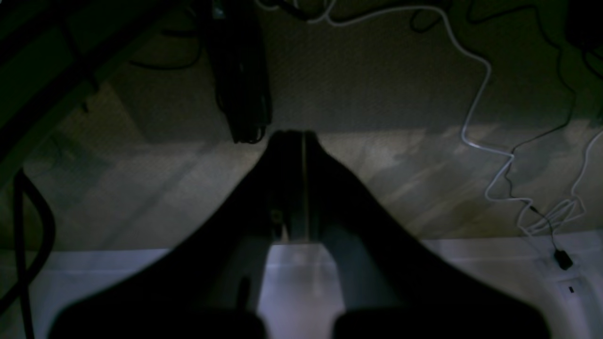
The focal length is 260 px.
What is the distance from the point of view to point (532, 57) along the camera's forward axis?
60.6 cm

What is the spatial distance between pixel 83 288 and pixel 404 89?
5.043 feet

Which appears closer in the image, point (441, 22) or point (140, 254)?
point (441, 22)

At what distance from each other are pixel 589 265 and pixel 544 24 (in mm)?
1207

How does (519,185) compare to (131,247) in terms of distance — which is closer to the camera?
(519,185)

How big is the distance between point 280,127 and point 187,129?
10.34 inches

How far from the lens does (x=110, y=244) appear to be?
115.4 centimetres

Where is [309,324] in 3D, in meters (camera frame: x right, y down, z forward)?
(0.031, 0.651, 1.082)

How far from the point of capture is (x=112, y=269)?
3.848 feet

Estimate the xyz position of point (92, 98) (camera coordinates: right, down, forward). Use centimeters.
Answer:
(-54.4, -18.5, 66.2)

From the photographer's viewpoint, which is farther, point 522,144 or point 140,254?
point 140,254

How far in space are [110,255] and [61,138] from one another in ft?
2.323

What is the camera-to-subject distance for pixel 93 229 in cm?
106.6

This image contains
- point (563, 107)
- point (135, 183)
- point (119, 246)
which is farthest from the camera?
point (119, 246)

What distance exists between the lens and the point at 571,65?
2.040ft

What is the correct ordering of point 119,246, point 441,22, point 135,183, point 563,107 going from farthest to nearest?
1. point 119,246
2. point 135,183
3. point 563,107
4. point 441,22

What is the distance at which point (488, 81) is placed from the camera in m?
0.645

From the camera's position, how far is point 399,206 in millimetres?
1005

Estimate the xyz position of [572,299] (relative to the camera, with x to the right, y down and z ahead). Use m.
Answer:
(1.154, 0.553, 1.079)

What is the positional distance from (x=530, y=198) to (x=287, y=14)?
3.604 feet

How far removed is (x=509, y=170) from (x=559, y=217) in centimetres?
48.1

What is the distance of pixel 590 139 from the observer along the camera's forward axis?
78.3cm

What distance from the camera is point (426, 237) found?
1.166 m
